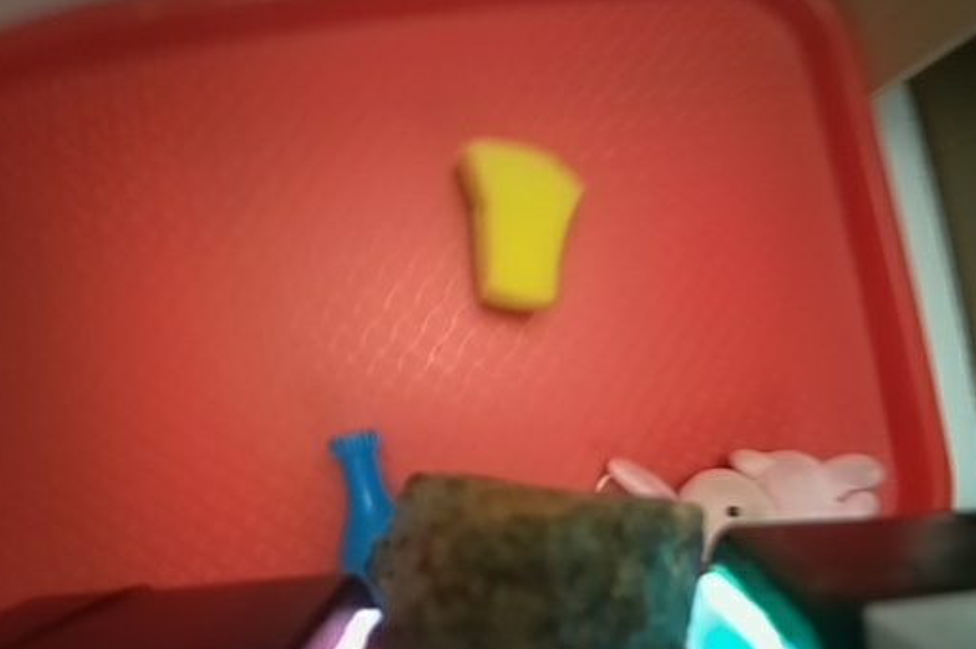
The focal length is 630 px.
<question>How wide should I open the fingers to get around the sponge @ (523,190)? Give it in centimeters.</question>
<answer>It's about 3.7 centimeters across.</answer>
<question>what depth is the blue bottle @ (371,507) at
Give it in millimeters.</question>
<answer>That's 218 millimeters.</answer>
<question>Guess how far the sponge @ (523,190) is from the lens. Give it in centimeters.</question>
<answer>I'd estimate 23.3 centimeters.</answer>
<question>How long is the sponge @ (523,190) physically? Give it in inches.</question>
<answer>It's about 2.4 inches long.</answer>
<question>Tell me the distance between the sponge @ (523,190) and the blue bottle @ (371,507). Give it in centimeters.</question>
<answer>Straight line: 12.8 centimeters.</answer>
